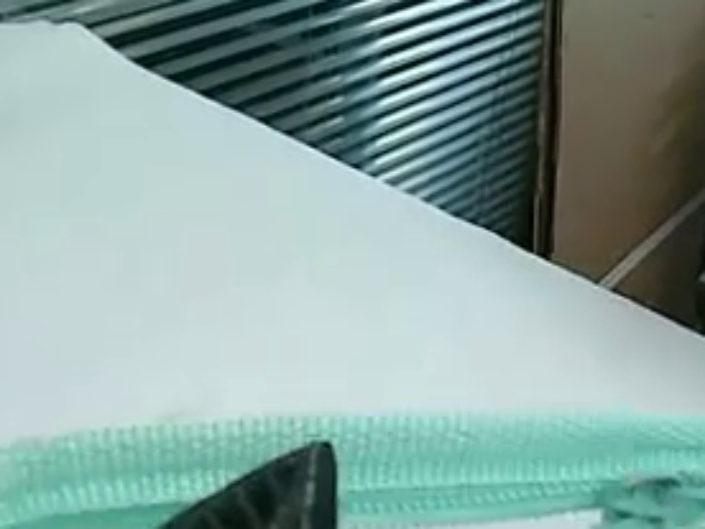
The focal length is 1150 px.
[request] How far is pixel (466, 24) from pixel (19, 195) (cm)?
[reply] 69.5 centimeters
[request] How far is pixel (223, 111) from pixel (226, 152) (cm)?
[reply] 5.2 centimeters
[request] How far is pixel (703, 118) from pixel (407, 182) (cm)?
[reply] 45.4 centimeters
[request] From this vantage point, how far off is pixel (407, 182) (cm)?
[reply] 121.7 centimeters
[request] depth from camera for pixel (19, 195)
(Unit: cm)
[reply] 59.9 centimeters
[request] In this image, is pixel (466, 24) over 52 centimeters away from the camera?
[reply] yes
